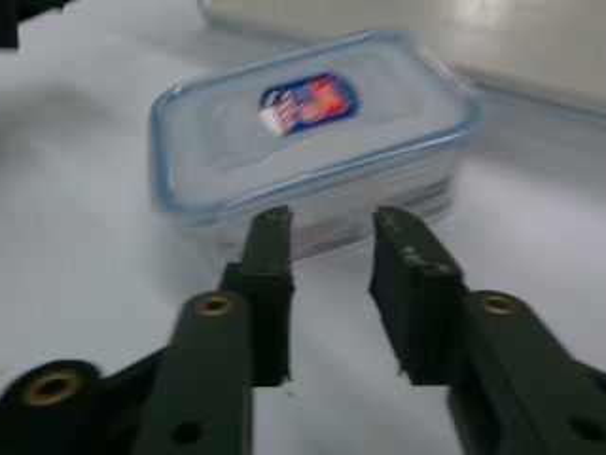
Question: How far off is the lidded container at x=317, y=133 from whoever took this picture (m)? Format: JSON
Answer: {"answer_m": 0.148}

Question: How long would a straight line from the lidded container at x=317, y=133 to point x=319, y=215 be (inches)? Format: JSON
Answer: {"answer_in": 1.2}

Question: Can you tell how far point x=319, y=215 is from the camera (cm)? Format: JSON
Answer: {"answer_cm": 15.2}

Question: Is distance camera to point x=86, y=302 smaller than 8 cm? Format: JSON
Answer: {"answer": false}

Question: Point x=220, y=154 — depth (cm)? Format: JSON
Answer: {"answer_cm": 15.2}

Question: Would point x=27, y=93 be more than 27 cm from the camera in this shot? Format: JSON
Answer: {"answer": true}

